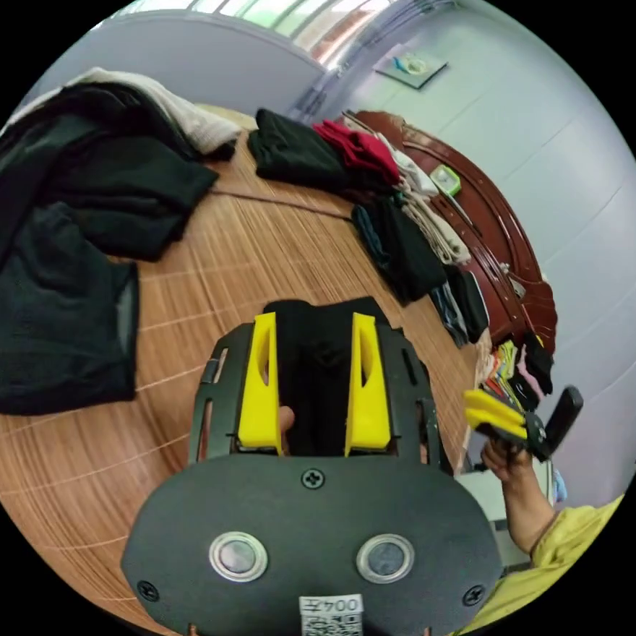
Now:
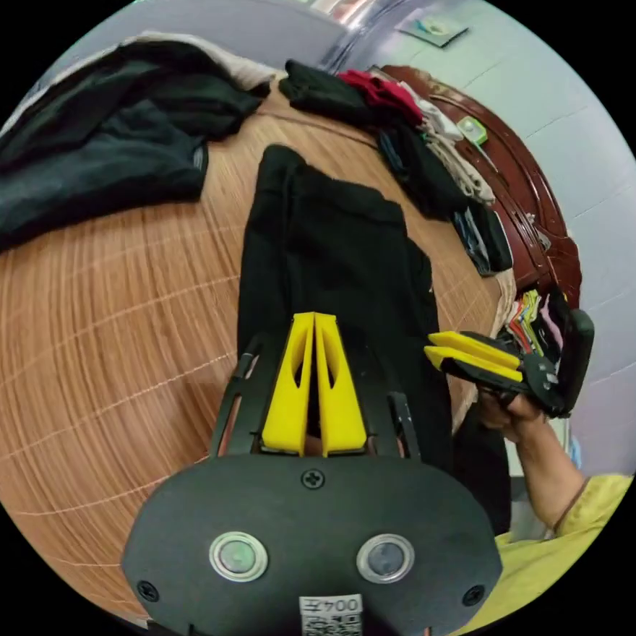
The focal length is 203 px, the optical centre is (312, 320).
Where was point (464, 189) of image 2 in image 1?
[441, 257]
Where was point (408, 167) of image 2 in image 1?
[389, 252]
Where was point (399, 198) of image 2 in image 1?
[377, 290]
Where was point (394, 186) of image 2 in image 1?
[371, 274]
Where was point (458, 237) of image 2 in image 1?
[435, 310]
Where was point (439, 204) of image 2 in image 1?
[419, 291]
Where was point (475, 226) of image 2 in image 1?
[453, 297]
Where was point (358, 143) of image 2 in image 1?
[332, 219]
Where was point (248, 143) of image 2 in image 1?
[194, 256]
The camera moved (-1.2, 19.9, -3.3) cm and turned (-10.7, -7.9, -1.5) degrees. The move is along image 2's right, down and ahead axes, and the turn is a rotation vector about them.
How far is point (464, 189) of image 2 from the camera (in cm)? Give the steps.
Match in image 1: (441, 257)
Lens distortion: too large to triangulate
Depth ≈ 65.5 cm
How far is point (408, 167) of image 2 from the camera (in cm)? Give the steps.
Match in image 1: (389, 252)
Lens distortion: too large to triangulate
Depth ≈ 49.4 cm
